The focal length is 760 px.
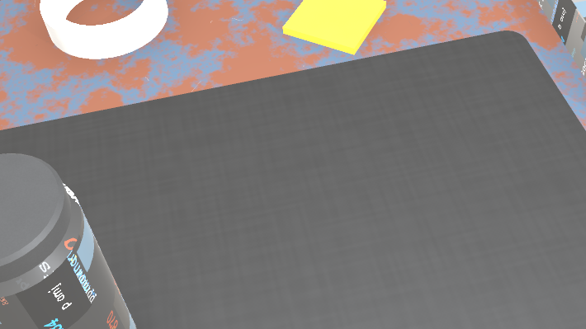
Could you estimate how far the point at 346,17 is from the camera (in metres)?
0.63

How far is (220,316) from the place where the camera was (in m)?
0.47

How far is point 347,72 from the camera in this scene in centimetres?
59.6

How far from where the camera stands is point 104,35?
605 millimetres

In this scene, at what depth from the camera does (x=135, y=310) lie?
47.1 centimetres

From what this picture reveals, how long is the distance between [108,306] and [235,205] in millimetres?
146

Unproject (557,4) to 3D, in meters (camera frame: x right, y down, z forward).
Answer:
(0.210, -0.127, 0.600)

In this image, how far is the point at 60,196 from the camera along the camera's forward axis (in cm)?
33.8

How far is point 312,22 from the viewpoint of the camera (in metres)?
0.63

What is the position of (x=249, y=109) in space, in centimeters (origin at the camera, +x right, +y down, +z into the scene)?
(-3.3, -4.2, 57.6)

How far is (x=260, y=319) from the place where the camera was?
0.46 metres

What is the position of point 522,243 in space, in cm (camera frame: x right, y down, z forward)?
(14.7, 5.1, 48.6)

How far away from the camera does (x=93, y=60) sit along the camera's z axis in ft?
2.04
